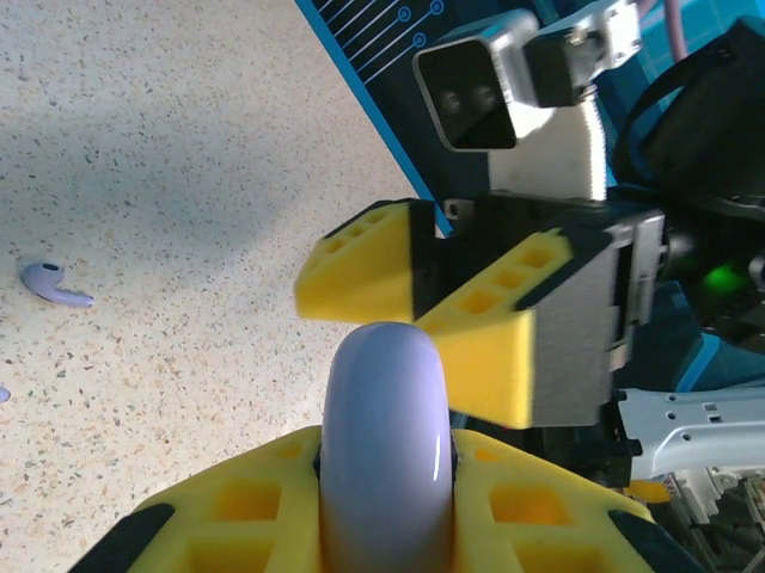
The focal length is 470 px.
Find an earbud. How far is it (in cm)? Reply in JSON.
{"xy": [54, 283], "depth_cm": 22.0}
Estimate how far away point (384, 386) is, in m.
0.068
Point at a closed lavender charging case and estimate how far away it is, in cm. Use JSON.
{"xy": [385, 442], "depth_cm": 6.4}
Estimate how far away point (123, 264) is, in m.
0.263
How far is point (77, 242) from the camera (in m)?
0.246
